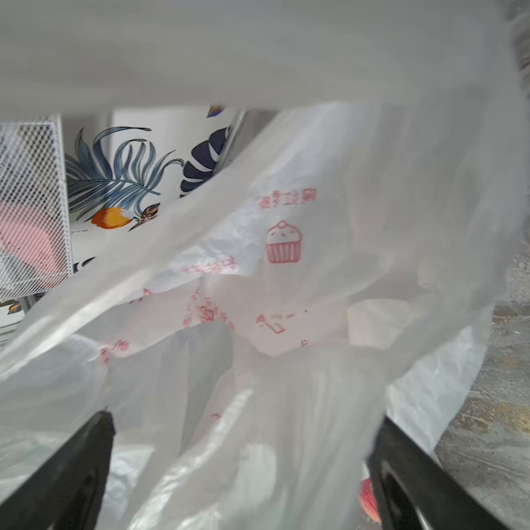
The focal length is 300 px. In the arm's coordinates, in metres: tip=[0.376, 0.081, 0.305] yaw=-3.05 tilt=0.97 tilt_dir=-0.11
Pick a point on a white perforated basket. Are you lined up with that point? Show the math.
White perforated basket: at (17, 188)
Spot straight below the gripper: (524, 264)
Gap right in the image ≈ -0.370 m
Gap up in the image ≈ 0.048 m
Image right, in the arm's axes = (cos(yaw), sin(yaw)) = (cos(-3.05), sin(-3.05)) = (-0.996, -0.091)
Image up, in the arm's axes = (-sin(yaw), cos(yaw)) = (0.091, -0.996)
Move = gap right · image right + gap up · image up = -0.370 · (-0.996, -0.091) + 0.048 · (0.091, -0.996) = (0.373, -0.014) m
Target = tip + move = (0.376, 0.081) + (0.373, -0.014) = (0.749, 0.067) m
Distance to move = √(0.373² + (-0.014)²) = 0.373 m
Lined up (within 0.02 m)? 0.373 ≥ 0.02, so no
